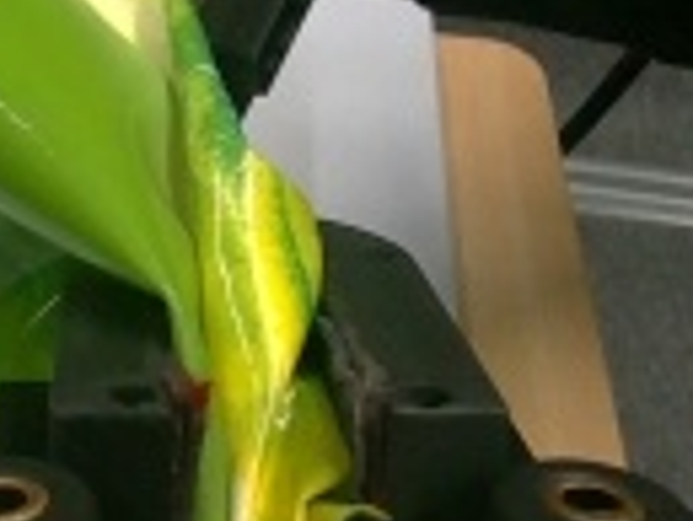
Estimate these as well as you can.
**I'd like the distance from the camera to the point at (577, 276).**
43.0 cm

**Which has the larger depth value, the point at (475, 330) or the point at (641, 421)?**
the point at (641, 421)

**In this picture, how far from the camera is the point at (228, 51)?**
13.8 cm

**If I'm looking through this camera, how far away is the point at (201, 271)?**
8.9 cm

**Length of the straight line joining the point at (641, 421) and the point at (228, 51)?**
105.7 cm

